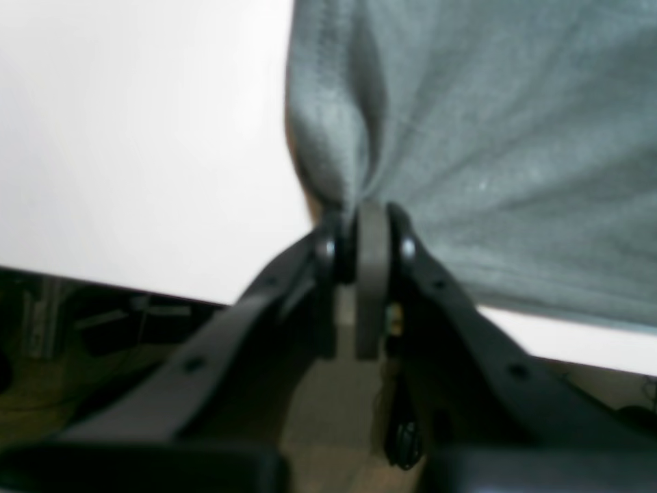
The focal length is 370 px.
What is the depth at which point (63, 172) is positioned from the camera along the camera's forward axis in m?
0.110

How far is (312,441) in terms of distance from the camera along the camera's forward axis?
2.941ft

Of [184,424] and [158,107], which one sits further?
[158,107]

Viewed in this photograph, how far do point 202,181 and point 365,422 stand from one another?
91.4 cm

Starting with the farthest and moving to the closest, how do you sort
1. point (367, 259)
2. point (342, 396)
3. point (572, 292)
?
point (342, 396)
point (572, 292)
point (367, 259)

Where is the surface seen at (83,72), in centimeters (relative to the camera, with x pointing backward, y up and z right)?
(-10.7, 4.8, -6.7)

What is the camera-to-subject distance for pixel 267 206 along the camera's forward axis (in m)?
0.115

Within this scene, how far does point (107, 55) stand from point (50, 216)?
4.8cm

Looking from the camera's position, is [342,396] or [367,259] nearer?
[367,259]

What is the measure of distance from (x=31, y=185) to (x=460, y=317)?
0.394ft

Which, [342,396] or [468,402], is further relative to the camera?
[342,396]

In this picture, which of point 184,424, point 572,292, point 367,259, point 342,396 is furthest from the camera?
point 342,396

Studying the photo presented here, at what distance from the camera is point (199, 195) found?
113 mm

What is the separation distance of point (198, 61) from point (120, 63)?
0.021 m

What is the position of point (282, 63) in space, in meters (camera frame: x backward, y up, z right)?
(-0.110, 0.054, -0.013)

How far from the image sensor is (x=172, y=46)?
0.107 metres

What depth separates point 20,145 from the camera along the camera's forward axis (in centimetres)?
10.8

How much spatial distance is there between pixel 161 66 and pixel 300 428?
922 mm

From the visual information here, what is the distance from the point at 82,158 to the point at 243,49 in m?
0.055

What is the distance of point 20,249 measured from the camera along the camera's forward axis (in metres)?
0.112

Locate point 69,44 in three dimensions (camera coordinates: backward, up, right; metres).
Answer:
(-0.106, 0.055, -0.070)

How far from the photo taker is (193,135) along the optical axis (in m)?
0.111

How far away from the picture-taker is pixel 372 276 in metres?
0.094
